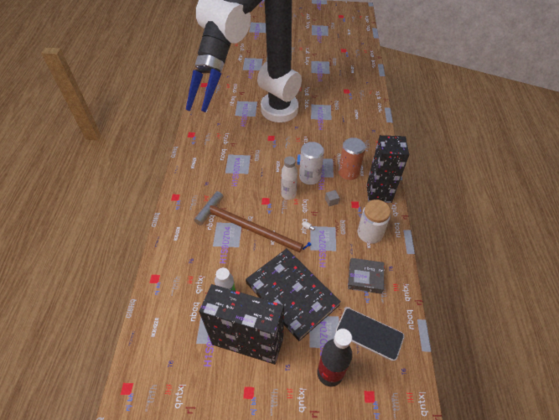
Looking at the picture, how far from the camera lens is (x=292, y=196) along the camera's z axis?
47.43 inches

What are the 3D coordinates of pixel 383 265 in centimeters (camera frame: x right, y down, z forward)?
(26.8, 14.3, 105.3)

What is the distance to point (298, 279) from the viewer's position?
40.75 inches

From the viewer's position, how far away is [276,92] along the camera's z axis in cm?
131.8

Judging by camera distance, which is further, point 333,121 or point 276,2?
point 333,121

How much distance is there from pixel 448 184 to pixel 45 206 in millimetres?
2189

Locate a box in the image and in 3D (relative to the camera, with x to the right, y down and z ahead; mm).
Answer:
(243,323), at (-68, 215, 787)

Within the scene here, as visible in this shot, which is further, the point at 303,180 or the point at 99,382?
the point at 99,382

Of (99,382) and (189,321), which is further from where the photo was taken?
(99,382)

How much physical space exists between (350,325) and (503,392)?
3.636ft

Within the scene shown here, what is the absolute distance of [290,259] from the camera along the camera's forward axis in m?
1.07

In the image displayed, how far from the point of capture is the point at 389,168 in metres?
1.08

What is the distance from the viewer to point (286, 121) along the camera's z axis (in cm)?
141.4

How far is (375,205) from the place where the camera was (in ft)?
3.47

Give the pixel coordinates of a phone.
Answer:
(371,334)

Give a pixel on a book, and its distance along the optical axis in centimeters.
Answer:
[293, 292], 101.4 centimeters

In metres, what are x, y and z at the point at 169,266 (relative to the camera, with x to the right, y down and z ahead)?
(-0.284, 0.146, 1.084)

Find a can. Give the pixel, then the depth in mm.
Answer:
(351, 158), 1179 mm

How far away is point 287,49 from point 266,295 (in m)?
0.72

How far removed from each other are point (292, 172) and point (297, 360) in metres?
0.48

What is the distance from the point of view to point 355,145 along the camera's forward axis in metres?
1.18
